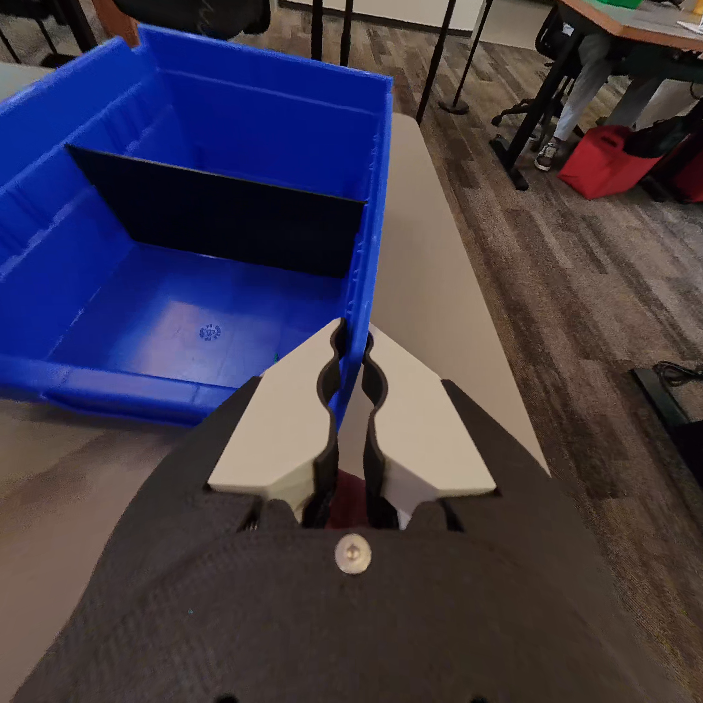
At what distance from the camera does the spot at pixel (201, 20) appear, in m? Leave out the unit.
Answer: 1.065
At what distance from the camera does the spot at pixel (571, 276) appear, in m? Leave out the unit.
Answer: 1.469
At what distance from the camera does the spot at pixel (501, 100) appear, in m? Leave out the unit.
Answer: 2.582
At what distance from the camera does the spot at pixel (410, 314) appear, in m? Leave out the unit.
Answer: 0.256
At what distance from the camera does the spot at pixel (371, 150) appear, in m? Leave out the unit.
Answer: 0.290
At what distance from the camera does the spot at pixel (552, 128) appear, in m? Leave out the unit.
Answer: 2.117
